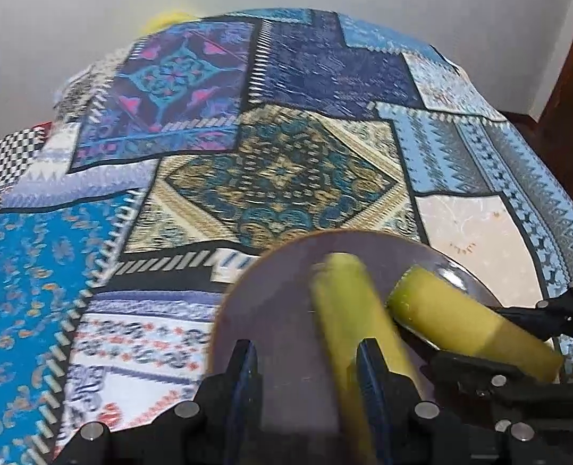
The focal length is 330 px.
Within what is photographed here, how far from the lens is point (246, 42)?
0.381 m

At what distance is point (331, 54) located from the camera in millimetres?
404

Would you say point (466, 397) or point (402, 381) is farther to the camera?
point (466, 397)

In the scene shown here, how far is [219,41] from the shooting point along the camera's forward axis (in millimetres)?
384

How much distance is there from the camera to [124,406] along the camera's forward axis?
0.464 feet

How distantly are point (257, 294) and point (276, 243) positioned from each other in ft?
0.177

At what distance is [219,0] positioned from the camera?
0.958 m

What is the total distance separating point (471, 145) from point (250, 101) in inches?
9.69

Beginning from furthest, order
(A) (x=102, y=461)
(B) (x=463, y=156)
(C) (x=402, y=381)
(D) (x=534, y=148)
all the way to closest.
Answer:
(D) (x=534, y=148) → (B) (x=463, y=156) → (C) (x=402, y=381) → (A) (x=102, y=461)

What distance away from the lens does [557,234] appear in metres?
0.217

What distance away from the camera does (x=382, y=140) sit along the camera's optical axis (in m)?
0.311

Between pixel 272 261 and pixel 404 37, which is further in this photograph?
pixel 404 37

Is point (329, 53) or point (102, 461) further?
point (329, 53)

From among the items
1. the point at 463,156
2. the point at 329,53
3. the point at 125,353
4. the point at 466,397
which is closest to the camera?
the point at 466,397

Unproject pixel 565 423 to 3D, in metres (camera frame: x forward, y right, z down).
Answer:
(0.072, 0.104, 0.068)

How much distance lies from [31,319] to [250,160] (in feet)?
0.747

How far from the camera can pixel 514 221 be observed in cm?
23.9

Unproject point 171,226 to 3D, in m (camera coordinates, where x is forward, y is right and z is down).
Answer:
(0.238, -0.087, -0.005)

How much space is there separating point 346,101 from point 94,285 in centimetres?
31.0

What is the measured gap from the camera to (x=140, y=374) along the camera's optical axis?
154mm

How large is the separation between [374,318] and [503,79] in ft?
6.725

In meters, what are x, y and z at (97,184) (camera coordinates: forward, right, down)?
(0.290, -0.192, -0.053)

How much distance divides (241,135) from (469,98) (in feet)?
1.050
